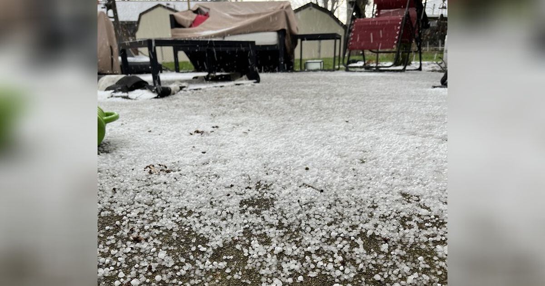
How long is the black metal patio table near <186, 48>, measured along its longest visible side? Roughly is fine.
Approximately 4ft.
how far apart the white cushion near <256, 37> and the green plastic watering can near <104, 121>
Roughly is fine.
Approximately 10ft.
Tell me the distance between the camera and the black metal patio table near <186, 48>. Roughly is fine.
Approximately 11ft.
How far apart, point to point, are the black metal patio table near <186, 48> and the brown tarp near <106, 46>? Roughly is fine.
Approximately 4ft.
Which one is deeper in the image, the green plastic watering can or the brown tarp near <106, 46>?
The brown tarp.
